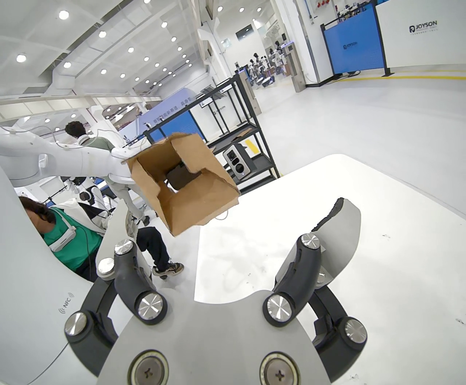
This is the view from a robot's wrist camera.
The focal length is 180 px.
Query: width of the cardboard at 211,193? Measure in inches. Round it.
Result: About 3 in.
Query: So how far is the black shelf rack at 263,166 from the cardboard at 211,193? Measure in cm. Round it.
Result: About 138 cm.
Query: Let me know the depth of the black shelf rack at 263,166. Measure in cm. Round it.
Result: About 148 cm.
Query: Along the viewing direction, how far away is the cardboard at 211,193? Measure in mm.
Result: About 175 mm.
